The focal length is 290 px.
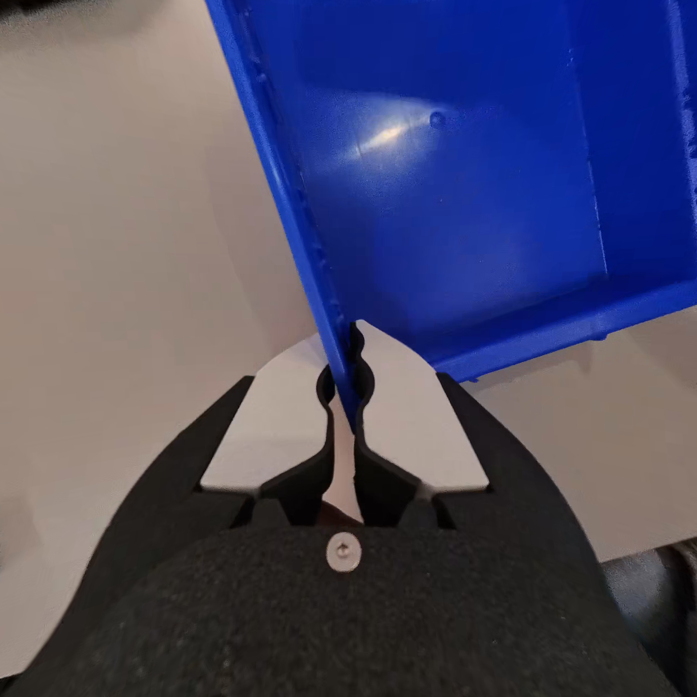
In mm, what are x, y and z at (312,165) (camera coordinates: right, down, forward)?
(-22, -114, 183)

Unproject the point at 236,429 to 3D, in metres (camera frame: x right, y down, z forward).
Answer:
(-0.029, 0.021, 0.076)

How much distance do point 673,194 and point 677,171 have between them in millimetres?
11

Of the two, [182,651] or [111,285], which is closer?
[182,651]

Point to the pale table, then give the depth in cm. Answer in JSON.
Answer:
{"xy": [132, 226], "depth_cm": 24.6}

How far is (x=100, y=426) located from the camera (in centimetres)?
24.7

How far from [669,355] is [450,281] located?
19.0 cm

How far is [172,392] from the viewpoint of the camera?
0.802 feet

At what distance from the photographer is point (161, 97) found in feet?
0.81

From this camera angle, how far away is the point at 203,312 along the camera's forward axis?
9.59 inches

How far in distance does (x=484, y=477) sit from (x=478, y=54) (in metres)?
0.24

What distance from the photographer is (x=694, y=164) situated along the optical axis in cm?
14.6

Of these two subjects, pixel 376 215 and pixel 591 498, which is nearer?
pixel 376 215

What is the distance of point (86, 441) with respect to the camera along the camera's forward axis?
9.72 inches

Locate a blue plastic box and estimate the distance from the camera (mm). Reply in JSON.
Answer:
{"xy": [452, 158], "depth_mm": 186}

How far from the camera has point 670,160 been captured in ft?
0.50

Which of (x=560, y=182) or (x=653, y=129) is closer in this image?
(x=653, y=129)

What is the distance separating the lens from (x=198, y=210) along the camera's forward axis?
0.24 m

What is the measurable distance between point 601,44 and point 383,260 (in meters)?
0.17
